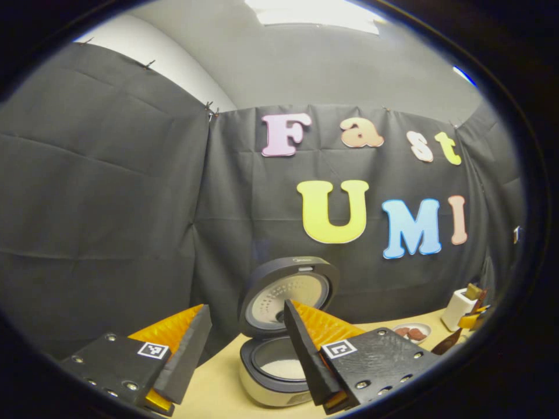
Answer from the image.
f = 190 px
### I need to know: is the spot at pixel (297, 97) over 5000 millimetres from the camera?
No.

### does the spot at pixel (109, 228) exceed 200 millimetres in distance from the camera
Yes.

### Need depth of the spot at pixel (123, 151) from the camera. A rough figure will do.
525 millimetres.

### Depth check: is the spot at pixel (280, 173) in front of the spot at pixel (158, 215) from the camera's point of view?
No.

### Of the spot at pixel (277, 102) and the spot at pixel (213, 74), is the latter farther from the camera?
No.

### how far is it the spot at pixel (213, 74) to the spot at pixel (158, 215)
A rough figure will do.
2663 millimetres.

